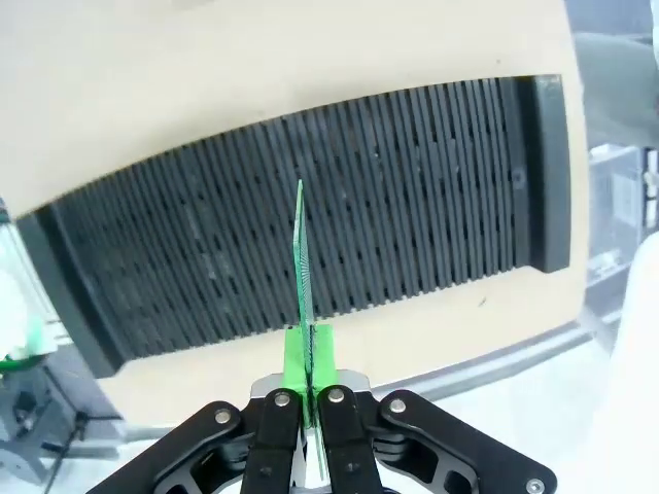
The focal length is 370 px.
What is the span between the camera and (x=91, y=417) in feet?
4.86

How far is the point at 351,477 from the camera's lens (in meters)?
0.07

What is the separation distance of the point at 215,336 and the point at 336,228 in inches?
6.01

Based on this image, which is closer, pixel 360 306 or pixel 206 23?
pixel 206 23

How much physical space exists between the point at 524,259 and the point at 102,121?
404 mm

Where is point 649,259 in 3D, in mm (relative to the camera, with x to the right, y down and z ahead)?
(441, 6, 381)

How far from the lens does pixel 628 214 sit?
1231mm

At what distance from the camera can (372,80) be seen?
275 mm

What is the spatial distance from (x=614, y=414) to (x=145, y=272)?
2.512 feet

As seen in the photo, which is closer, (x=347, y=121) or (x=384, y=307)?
(x=347, y=121)

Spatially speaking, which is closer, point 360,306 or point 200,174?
point 200,174

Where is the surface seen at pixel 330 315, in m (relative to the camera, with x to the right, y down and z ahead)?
(-0.001, 0.054, 0.332)

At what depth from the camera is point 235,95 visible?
272 millimetres

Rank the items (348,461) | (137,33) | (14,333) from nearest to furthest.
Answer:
(348,461), (137,33), (14,333)

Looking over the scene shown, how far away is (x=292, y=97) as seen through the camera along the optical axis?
0.28 metres

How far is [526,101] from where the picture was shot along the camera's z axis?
0.26 meters

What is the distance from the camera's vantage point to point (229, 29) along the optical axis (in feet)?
0.82

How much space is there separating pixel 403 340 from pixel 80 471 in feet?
6.67

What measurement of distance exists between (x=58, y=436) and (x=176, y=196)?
6.859 ft

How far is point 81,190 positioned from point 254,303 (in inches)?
7.29

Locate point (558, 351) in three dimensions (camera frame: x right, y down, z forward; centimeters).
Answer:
(95.9, 40.6, 133.3)

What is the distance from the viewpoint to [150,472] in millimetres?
74

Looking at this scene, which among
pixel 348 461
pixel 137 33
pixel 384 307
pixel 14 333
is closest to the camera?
pixel 348 461
